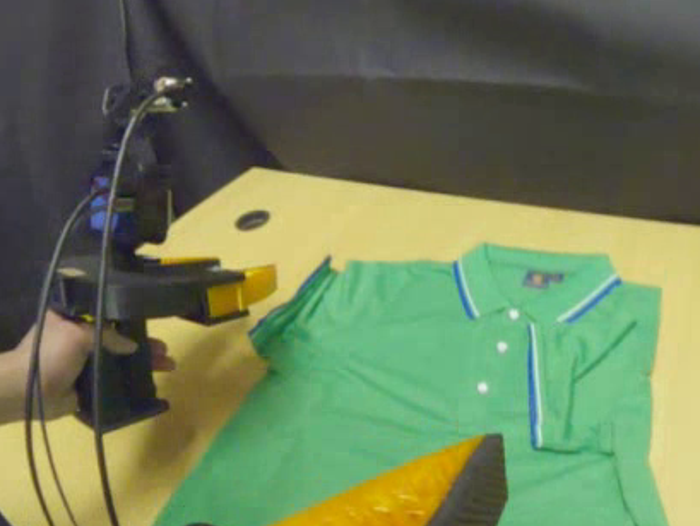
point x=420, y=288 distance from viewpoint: 58 centimetres
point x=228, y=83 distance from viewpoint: 85 centimetres
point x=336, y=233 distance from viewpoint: 72 centimetres
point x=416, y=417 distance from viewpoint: 43 centimetres
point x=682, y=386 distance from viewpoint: 38 centimetres
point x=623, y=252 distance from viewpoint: 56 centimetres
